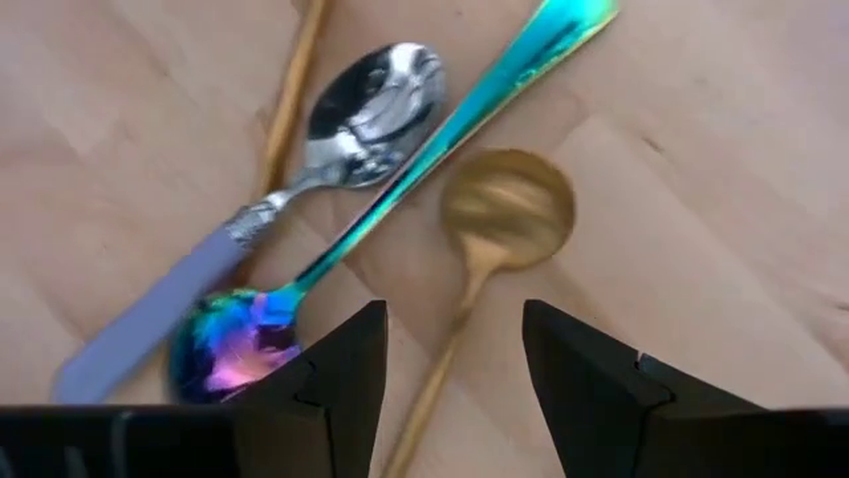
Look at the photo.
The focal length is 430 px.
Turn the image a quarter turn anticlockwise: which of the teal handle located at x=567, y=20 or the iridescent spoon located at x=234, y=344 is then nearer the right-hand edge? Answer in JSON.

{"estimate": "the iridescent spoon"}

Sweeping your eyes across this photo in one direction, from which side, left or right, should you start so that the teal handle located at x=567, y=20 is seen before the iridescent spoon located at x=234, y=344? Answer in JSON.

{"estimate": "right"}

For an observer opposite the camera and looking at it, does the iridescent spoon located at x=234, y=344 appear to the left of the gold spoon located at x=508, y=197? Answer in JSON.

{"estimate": "no"}

